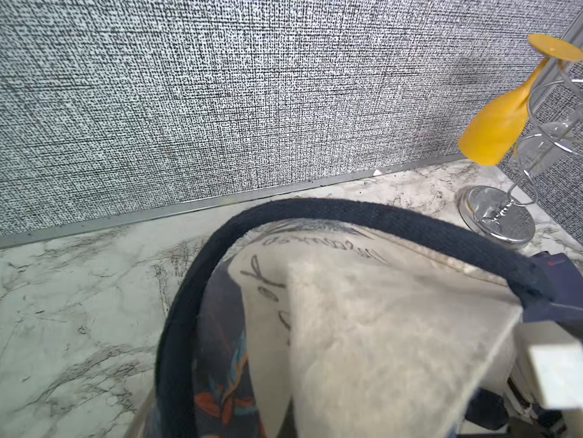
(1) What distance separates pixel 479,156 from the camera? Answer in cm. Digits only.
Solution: 41.9
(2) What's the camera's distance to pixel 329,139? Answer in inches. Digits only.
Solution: 18.8
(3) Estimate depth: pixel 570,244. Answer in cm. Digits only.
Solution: 45.4
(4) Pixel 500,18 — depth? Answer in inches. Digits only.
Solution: 15.6
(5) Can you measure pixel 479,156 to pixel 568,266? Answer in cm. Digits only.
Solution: 21.0
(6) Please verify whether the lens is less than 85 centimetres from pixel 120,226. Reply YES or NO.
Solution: YES
